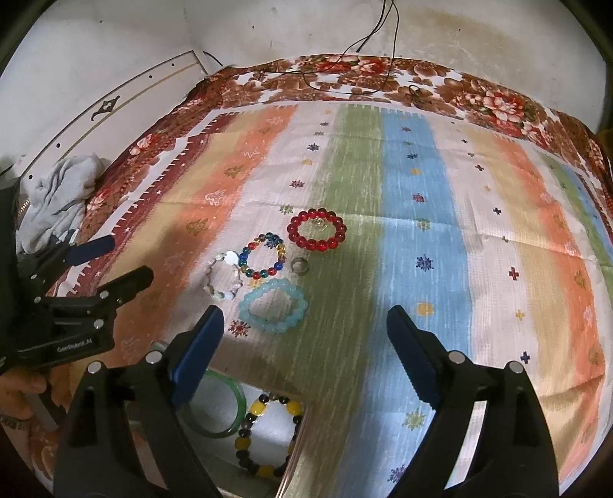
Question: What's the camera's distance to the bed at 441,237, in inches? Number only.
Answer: 10.7

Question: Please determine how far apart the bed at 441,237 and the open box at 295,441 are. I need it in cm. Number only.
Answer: 28.7

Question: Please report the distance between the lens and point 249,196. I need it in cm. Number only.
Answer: 35.8

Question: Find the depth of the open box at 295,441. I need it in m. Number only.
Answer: 0.159

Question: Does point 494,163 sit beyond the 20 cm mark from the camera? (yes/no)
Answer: Yes.

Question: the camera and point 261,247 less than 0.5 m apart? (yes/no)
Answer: Yes.

